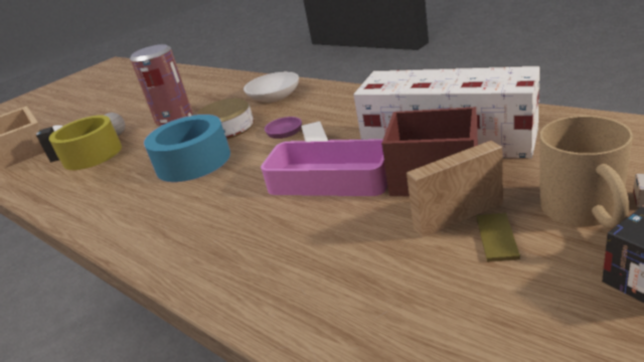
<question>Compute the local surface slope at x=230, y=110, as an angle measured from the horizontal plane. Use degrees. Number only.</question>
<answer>2</answer>
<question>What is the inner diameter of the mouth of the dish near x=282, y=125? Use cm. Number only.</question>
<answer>5</answer>
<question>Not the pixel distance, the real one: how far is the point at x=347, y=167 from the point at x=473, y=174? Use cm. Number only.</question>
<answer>18</answer>
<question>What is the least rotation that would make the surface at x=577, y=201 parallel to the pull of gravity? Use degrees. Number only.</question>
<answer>2</answer>
